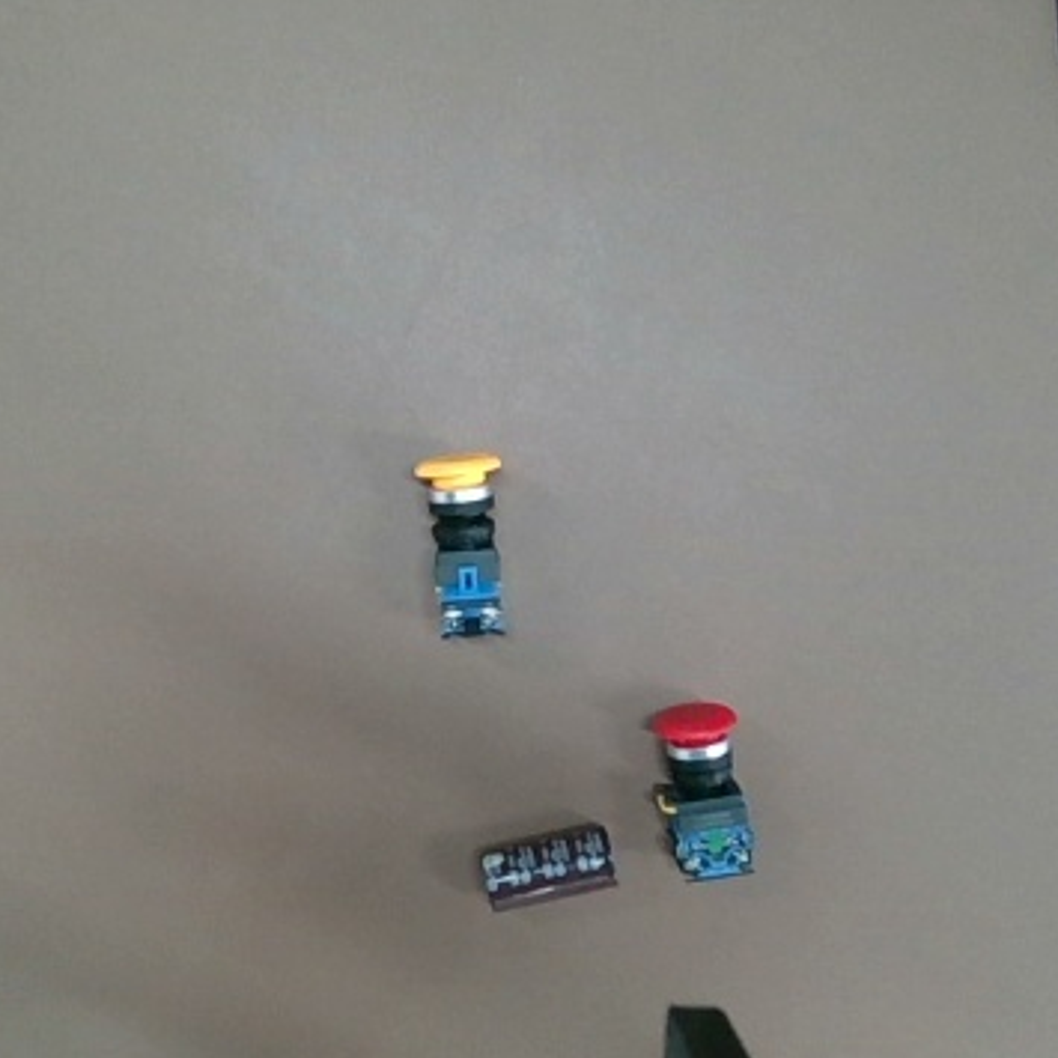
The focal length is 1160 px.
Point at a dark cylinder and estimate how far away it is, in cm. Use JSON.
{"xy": [549, 865], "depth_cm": 54.0}
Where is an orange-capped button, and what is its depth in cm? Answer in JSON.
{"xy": [463, 540], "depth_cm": 51.8}
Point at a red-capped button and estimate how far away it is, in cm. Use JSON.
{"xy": [701, 785], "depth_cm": 53.7}
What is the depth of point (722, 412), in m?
0.533
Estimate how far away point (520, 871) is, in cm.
54.2
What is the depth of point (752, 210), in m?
0.520
